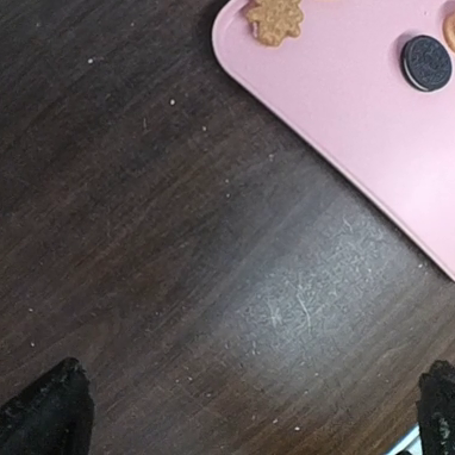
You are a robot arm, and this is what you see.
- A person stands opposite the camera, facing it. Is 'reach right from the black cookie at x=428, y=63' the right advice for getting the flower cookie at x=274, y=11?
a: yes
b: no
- a
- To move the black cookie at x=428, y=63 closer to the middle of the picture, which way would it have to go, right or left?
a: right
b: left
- b
